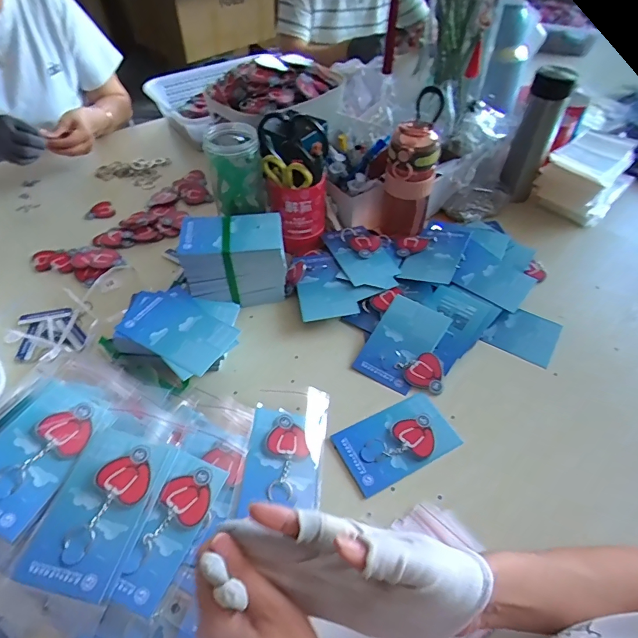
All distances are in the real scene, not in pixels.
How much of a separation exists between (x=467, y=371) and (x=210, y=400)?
33.2 centimetres

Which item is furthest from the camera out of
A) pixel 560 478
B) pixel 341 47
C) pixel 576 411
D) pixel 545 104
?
pixel 341 47

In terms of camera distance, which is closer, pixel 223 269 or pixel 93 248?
pixel 223 269

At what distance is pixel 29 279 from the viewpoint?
0.68 meters

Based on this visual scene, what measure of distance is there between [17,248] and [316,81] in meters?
0.64

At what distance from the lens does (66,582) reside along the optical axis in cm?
35.7

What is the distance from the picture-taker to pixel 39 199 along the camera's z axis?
834 mm

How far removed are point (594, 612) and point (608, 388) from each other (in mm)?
331

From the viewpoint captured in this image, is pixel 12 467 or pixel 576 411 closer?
pixel 12 467

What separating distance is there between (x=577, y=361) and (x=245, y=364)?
45.3 centimetres

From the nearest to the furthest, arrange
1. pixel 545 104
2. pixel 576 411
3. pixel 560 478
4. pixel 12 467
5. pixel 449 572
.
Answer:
pixel 449 572 < pixel 12 467 < pixel 560 478 < pixel 576 411 < pixel 545 104

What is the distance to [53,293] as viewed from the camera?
65.9cm

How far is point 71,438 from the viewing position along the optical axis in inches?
17.00

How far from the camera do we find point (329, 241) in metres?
0.72

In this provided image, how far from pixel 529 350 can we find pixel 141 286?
583 millimetres

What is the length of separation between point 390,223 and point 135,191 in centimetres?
50.8

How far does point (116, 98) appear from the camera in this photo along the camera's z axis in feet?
3.49

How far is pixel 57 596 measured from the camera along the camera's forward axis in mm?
354

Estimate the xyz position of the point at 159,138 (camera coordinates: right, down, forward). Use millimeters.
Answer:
(-394, -447, 1067)

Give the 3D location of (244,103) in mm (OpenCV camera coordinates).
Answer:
(-135, -393, 786)

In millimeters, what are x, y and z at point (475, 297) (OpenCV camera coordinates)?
(234, -32, 643)

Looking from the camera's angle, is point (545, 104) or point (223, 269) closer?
point (223, 269)

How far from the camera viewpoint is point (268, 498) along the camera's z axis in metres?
0.44
